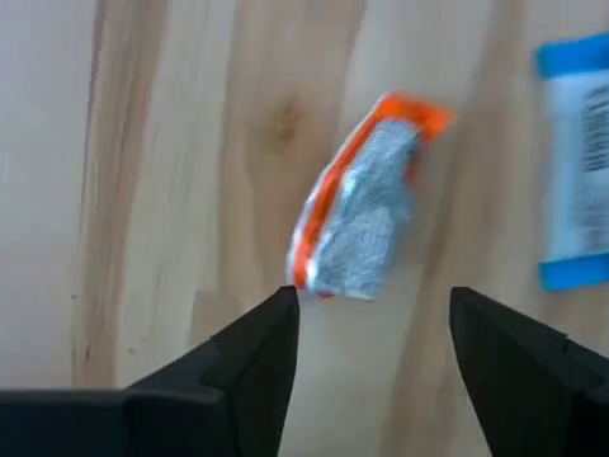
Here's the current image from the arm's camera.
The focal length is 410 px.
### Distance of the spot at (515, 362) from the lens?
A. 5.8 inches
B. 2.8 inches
B.

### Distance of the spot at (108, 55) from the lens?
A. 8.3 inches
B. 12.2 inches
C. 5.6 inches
C.

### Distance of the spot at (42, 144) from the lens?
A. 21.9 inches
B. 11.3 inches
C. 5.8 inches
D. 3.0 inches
C.

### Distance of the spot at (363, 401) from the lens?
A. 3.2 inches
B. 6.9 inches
B.

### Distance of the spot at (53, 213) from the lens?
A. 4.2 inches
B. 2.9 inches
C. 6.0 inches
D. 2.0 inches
C.

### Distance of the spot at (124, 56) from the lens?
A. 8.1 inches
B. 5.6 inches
B.

